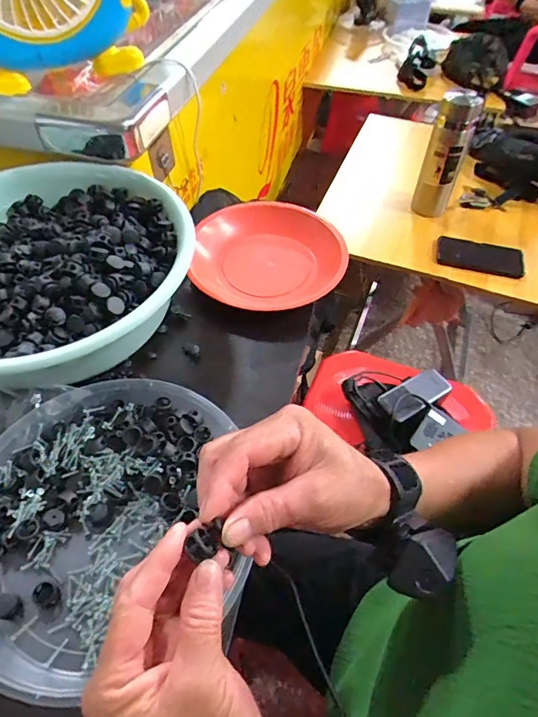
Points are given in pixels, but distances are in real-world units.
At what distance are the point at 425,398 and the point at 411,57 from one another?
142.7cm

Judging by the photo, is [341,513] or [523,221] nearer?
[341,513]

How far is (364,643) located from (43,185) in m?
0.597

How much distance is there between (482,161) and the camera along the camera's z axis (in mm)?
1103

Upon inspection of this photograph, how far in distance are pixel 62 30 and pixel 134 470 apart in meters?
0.573

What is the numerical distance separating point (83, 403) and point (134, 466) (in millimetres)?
93

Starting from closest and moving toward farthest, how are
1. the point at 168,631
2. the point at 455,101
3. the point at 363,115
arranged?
the point at 168,631 → the point at 455,101 → the point at 363,115

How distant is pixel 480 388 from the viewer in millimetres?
1418

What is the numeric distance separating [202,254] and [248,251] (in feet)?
0.271

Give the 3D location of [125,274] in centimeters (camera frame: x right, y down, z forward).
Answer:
(-13.9, -8.1, 43.0)

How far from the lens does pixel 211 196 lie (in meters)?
0.801

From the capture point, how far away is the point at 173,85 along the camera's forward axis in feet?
1.846

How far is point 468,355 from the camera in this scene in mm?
1511

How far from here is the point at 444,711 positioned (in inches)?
9.66

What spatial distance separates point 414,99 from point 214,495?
168.7 cm

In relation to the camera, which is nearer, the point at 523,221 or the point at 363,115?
the point at 523,221

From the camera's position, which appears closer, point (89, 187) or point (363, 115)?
point (89, 187)

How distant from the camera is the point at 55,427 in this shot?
15.99 inches

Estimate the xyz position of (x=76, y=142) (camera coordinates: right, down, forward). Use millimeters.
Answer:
(-227, -255, 524)

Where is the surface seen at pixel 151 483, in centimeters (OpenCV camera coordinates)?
(-10.0, 10.7, 37.8)

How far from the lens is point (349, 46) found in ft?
6.198

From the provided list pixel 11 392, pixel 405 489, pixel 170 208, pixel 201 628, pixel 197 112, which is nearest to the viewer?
pixel 201 628

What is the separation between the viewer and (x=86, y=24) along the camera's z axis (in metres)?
0.584
